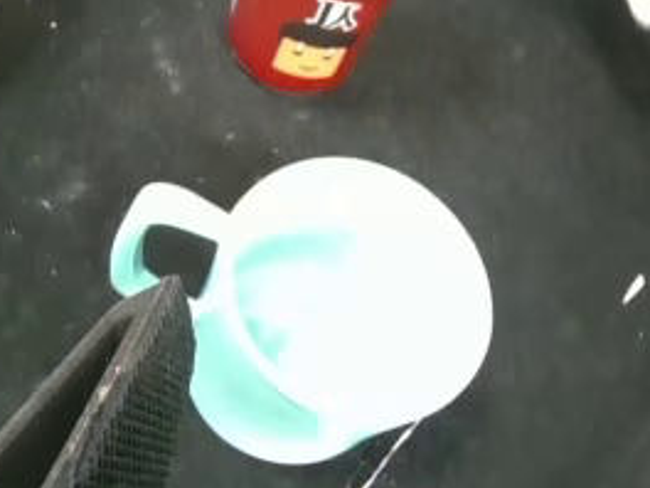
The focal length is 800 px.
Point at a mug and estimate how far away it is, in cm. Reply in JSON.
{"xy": [338, 311], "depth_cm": 21.6}
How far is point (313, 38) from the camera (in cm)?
31.0
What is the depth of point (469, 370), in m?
0.22
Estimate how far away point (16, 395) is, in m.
0.26
